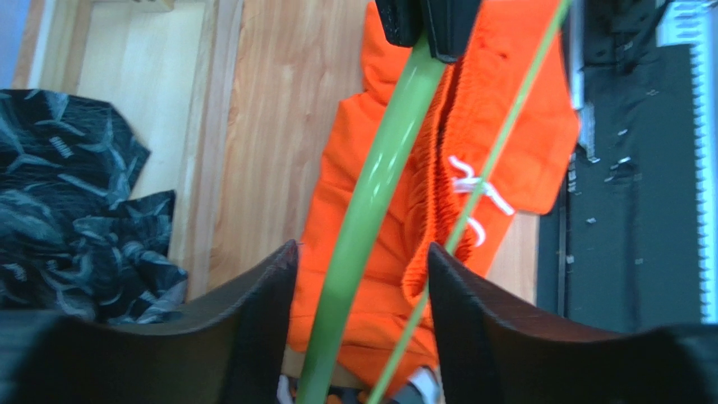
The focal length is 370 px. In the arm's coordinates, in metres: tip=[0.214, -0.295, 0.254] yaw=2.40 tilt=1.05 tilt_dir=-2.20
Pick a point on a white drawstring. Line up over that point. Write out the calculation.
White drawstring: at (464, 184)
Going straight down, the gripper lands at: (362, 251)
Error right in the image ~ 0.058 m
Error up in the image ~ 0.070 m
Image right, in the arm's axes = (cos(yaw), sin(yaw)) = (cos(2.40), sin(2.40)) = (-0.737, 0.675)
Image up, in the arm's axes = (-sin(yaw), cos(yaw)) = (-0.675, -0.737)
Move = error right * image right + error up * image up = 0.058 * (-0.737, 0.675) + 0.070 * (-0.675, -0.737) = (-0.090, -0.012) m
Target = tip + move = (0.214, -0.295) + (-0.090, -0.012) = (0.124, -0.307) m
Distance to move = sqrt((-0.090)**2 + (-0.012)**2) = 0.091 m
Lined up before the move (within 0.02 m)? 0.091 >= 0.02, so no
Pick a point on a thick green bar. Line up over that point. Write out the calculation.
Thick green bar: at (415, 90)
Going straight down, the gripper lands at: (362, 251)
Error right in the image ~ 0.025 m
Error up in the image ~ 0.043 m
Image right, in the arm's axes = (cos(yaw), sin(yaw)) = (cos(2.40), sin(2.40)) = (-0.737, 0.675)
Image up, in the arm's axes = (-sin(yaw), cos(yaw)) = (-0.675, -0.737)
Move = error right * image right + error up * image up = 0.025 * (-0.737, 0.675) + 0.043 * (-0.675, -0.737) = (-0.047, -0.015) m
Target = tip + move = (0.214, -0.295) + (-0.047, -0.015) = (0.167, -0.310) m
Distance to move = sqrt((-0.047)**2 + (-0.015)**2) = 0.049 m
Lined up before the move (within 0.02 m)? 0.049 >= 0.02, so no
